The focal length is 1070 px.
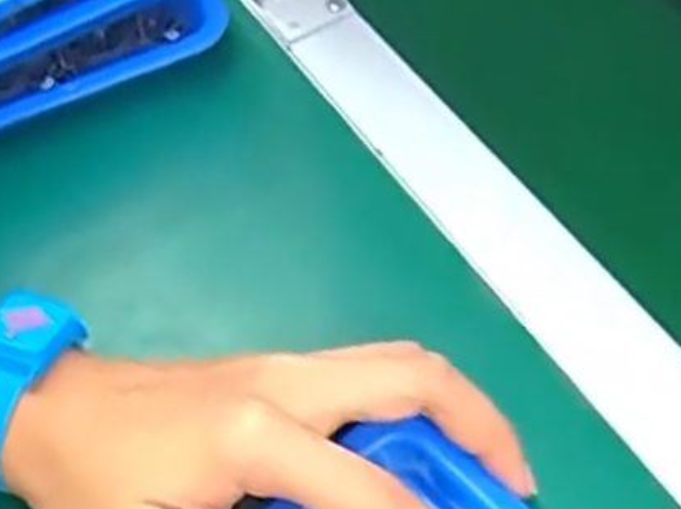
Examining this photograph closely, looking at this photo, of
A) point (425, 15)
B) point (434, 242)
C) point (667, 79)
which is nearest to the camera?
point (434, 242)

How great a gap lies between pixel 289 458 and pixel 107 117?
0.879 feet

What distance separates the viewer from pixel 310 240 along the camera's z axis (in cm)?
48.4

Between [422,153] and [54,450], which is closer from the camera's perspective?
[54,450]

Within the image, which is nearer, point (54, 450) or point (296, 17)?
point (54, 450)

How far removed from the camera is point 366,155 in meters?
0.482

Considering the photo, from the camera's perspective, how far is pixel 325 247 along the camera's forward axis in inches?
18.78

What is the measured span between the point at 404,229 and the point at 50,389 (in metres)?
0.168

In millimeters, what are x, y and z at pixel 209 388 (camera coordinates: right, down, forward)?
(-42, 42, 343)

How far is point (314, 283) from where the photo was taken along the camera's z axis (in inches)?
18.56

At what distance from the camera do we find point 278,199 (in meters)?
0.503

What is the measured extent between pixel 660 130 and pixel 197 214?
22.2 cm

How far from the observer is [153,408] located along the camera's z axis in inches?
13.55

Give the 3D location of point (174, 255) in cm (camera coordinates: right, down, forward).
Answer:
(-7.8, 0.0, 50.2)

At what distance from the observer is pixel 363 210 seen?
477mm

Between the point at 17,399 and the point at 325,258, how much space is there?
0.156 meters

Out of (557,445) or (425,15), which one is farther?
(425,15)

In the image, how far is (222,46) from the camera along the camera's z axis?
1.716ft

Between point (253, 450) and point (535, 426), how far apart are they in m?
0.131

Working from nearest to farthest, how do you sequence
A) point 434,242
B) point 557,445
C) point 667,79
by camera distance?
point 557,445, point 434,242, point 667,79

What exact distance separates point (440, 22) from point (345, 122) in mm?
134

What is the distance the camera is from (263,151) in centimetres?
51.1

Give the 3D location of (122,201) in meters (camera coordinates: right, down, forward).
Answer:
(-0.107, -0.026, 0.521)
